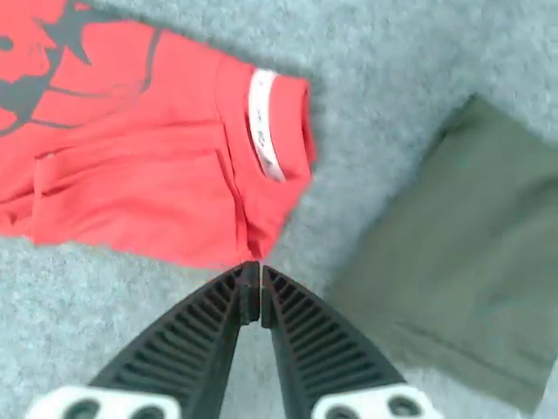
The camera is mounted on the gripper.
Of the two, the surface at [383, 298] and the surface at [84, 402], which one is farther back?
surface at [383, 298]
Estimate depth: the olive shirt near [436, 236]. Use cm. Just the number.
24.8
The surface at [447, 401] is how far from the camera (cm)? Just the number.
29.7
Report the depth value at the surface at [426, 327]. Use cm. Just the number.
25.5
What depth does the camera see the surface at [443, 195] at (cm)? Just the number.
24.3
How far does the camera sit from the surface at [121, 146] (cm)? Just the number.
23.0
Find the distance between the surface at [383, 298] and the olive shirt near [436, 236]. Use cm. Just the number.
5.1
